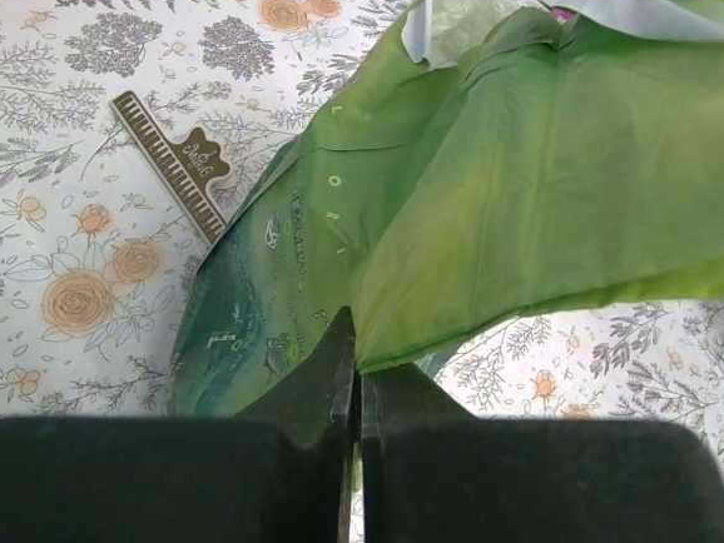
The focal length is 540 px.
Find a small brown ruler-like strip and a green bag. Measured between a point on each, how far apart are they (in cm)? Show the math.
Small brown ruler-like strip: pixel (188, 164), depth ≈ 37.6 cm
Green bag: pixel (586, 170), depth ≈ 10.4 cm
Offset across the image ≈ 17.4 cm
Depth offset = 37.6 - 10.4 = 27.2 cm
Distance = sqrt(offset across the image^2 + depth offset^2) = sqrt(17.4^2 + 27.2^2) = 32.3 cm
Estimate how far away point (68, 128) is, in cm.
36.3
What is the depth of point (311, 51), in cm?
45.1
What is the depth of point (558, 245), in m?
0.097
